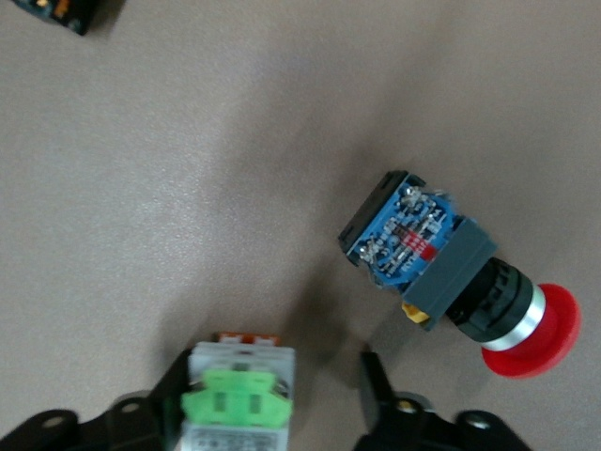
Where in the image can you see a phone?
Not found
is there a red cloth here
No
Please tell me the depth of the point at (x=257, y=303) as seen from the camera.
14.6 centimeters
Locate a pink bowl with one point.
Not found
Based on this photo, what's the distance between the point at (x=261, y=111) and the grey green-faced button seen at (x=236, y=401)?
10.4 centimeters
